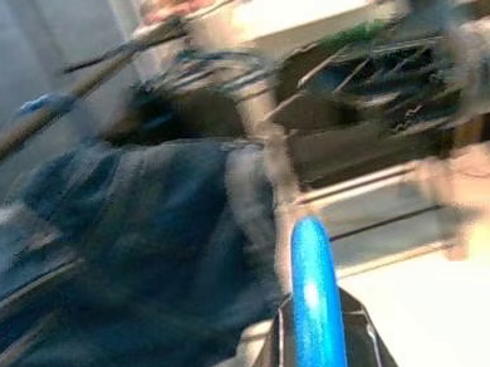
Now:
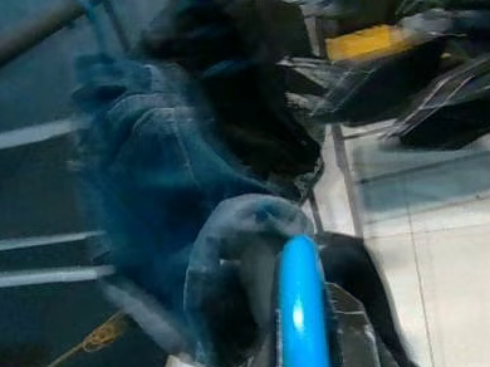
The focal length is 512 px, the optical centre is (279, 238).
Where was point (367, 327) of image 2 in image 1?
on the gripper
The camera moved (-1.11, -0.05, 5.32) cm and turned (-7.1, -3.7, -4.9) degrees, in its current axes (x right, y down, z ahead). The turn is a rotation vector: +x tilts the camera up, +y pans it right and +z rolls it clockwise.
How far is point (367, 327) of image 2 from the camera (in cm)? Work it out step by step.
In image 1: it moves with the camera, so can't triangulate
Depth ≈ 8.8 cm
